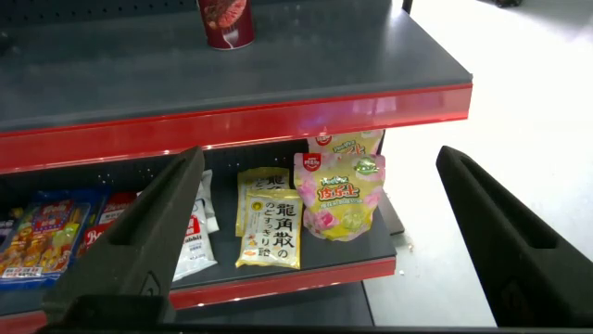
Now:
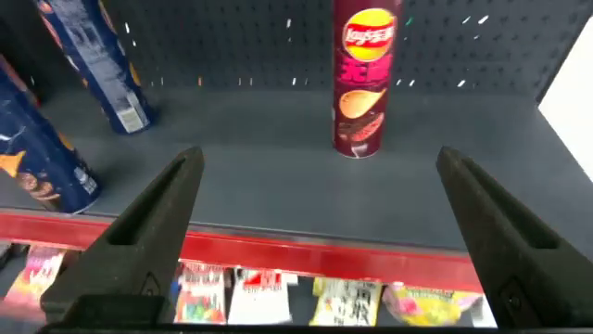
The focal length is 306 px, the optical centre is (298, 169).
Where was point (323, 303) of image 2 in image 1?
[247, 240]
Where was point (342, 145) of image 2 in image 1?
[214, 36]
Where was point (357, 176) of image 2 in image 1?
[232, 60]
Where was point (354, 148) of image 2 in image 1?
[226, 37]
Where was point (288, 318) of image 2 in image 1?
[214, 264]
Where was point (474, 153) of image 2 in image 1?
[337, 33]
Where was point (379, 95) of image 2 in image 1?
out of view
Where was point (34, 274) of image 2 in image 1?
out of view
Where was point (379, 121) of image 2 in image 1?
[242, 1]
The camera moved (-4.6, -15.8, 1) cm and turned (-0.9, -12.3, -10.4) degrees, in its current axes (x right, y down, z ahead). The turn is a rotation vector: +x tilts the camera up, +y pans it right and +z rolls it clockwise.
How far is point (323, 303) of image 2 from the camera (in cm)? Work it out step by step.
Same point in image 1: (247, 240)
Lens distortion: small
Without the rotation = (247, 240) rotated by (0.9, 12.3, 10.4) degrees = (302, 230)
Disparity in y = 230 - 303 = -73 px
Pixels from centre = 230 - 169 = 61 px
Depth = (focal length · move down - pixels from centre · move ahead) / disparity = (306 · (-15.8) - 61 · 1) / (-73) = (-4834.8 - 61) / (-73) = -4895.8 / (-73) = 67.1 cm
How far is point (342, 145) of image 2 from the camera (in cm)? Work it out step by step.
Same point in image 1: (214, 36)
Lens distortion: small
Without the rotation = (214, 36) rotated by (0.9, 12.3, 10.4) degrees = (306, 27)
Disparity in y = 27 - 145 = -118 px
Pixels from centre = 27 - 169 = -142 px
Depth = (focal length · move down - pixels from centre · move ahead) / disparity = (306 · (-15.8) - (-142) · 1) / (-118) = (-4834.8 - (-142)) / (-118) = -4692.8 / (-118) = 39.8 cm
